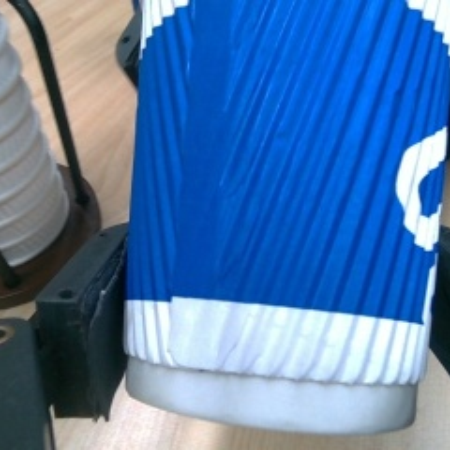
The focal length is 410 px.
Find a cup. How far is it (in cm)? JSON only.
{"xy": [295, 89], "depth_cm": 5.9}
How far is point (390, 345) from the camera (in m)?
0.063
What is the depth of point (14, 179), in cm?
18.6
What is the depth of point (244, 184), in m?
0.061
